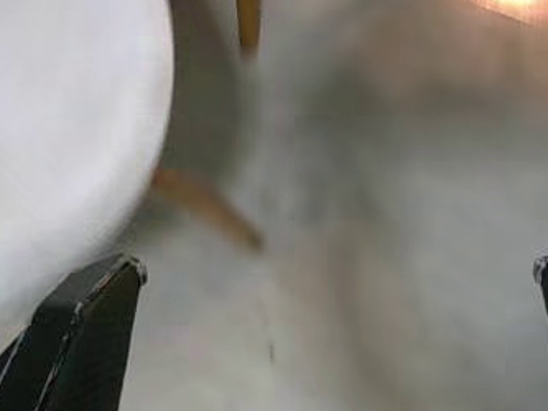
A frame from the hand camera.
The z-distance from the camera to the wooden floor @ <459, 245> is 794 millimeters.
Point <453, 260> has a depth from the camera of 790 millimeters.
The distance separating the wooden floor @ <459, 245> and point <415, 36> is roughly 283 millimeters.
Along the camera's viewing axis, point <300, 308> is 789 millimeters out.
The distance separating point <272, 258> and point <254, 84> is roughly 236 millimeters.
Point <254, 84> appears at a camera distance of 882 millimeters.
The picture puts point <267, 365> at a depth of 768 millimeters.
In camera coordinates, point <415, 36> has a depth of 871 millimeters.
